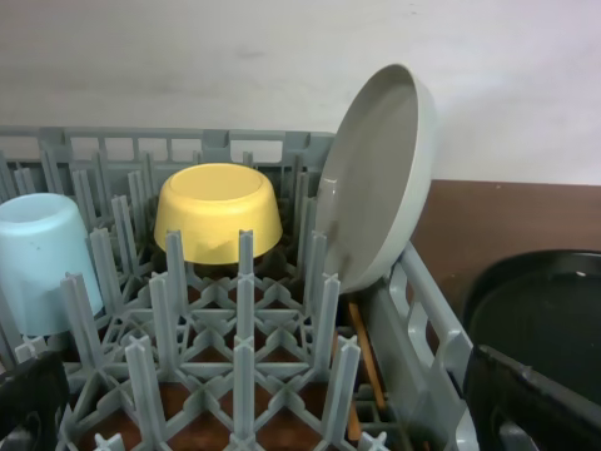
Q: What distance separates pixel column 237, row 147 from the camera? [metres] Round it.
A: 0.50m
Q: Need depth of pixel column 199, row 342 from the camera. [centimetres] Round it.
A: 30cm
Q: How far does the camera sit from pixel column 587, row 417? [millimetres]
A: 66mm
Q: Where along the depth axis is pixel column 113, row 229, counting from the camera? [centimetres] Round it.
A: 39cm
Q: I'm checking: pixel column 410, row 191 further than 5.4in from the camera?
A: yep
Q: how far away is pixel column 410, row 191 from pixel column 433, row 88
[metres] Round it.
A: 0.39m
